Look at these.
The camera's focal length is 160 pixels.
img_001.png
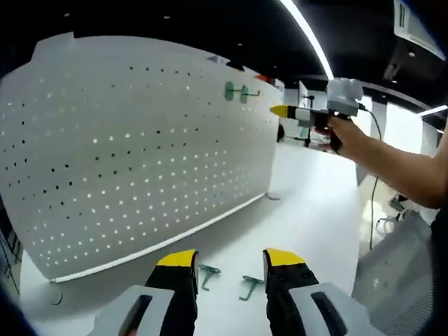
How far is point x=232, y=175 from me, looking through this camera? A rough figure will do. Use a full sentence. The range from the camera to point x=232, y=175 is 0.40 metres.
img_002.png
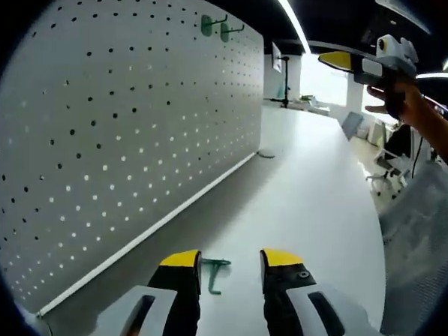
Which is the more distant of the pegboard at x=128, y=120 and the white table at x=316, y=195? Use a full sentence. Between the pegboard at x=128, y=120 and the white table at x=316, y=195, the object deeper in the scene is the white table.
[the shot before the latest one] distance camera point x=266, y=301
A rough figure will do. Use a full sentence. The distance from the camera to point x=266, y=301 is 0.18 metres.
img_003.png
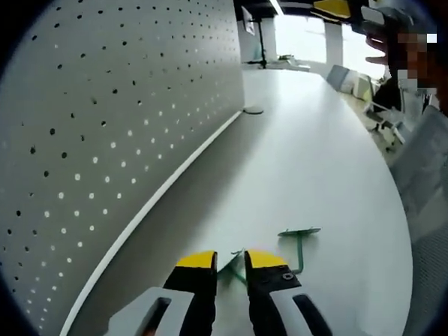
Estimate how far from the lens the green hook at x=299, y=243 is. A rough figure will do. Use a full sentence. The distance between the lens and the green hook at x=299, y=243 is 0.13 metres.
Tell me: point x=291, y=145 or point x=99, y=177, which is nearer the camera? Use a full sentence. In this photo, of point x=291, y=145 and point x=99, y=177, the one closer to the camera is point x=99, y=177.
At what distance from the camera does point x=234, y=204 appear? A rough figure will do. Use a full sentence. Point x=234, y=204 appears at a camera distance of 0.19 metres.
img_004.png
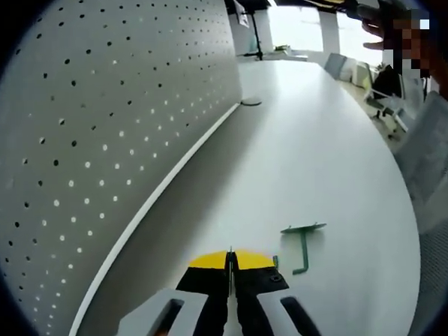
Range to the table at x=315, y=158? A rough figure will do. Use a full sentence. Relative to the camera, the table at x=315, y=158 sits at a depth of 0.20 metres.
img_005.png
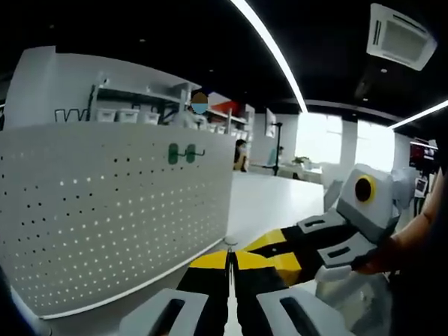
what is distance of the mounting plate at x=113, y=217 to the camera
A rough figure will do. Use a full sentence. In this image, the depth of the mounting plate at x=113, y=217 is roughly 0.23 metres.
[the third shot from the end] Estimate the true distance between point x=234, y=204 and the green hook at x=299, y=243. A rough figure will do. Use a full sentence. The straight-line distance between point x=234, y=204 and the green hook at x=299, y=243 is 0.09 metres.
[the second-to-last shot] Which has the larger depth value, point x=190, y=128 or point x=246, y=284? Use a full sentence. Of point x=190, y=128 and point x=246, y=284, the camera is farther from point x=190, y=128.
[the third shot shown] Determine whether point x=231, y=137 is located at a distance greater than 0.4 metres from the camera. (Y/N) N
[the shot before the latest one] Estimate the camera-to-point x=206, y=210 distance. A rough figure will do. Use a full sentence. In camera coordinates, point x=206, y=210 has a depth of 0.18 metres.
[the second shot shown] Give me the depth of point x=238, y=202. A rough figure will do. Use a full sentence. In camera coordinates, point x=238, y=202 has a depth of 0.29 metres.
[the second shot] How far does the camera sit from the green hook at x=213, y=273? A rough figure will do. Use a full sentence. From the lens, the green hook at x=213, y=273 is about 0.16 metres away.
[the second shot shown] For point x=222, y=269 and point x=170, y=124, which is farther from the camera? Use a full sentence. Of the two, point x=222, y=269 and point x=170, y=124, the farther is point x=170, y=124.
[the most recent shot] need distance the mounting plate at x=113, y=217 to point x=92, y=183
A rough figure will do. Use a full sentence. Taking depth into account, the mounting plate at x=113, y=217 and point x=92, y=183 are 0.07 metres apart.
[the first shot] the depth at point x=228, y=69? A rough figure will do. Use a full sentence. In camera coordinates, point x=228, y=69 has a depth of 0.29 metres.
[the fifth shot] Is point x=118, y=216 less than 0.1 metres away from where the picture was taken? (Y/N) N
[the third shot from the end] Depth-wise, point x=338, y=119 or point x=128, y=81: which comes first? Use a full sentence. Measured from the camera, the closer of point x=338, y=119 and point x=128, y=81 is point x=128, y=81.
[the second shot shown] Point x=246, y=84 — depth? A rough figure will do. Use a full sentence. The camera sees point x=246, y=84 at a depth of 0.33 metres.
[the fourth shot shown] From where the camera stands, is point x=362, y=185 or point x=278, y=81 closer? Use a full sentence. Of point x=362, y=185 and point x=278, y=81, the shallower in depth is point x=362, y=185.
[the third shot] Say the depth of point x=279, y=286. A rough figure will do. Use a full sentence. Relative to the camera, point x=279, y=286 sits at a depth of 0.06 metres.
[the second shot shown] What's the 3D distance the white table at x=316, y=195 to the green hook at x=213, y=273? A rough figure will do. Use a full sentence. Taking depth into account, the white table at x=316, y=195 and the green hook at x=213, y=273 are 0.25 metres apart.
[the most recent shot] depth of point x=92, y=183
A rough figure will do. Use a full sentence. Along the camera's viewing axis, point x=92, y=183 is 0.19 metres out.
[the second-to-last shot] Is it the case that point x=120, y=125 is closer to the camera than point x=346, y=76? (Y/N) Y
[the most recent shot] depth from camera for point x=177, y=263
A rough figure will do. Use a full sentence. From where the picture was taken, point x=177, y=263 is about 0.37 metres away.
